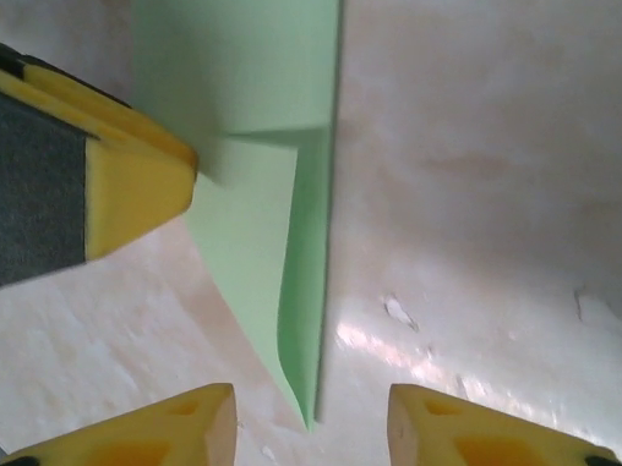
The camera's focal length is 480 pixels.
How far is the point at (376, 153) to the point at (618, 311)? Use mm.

73 mm

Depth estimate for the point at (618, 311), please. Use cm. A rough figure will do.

11 cm

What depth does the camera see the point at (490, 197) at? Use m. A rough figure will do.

0.12 m

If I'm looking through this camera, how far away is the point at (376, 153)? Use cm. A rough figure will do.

14 cm

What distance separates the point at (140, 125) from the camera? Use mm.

166 mm

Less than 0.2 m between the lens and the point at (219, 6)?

Yes

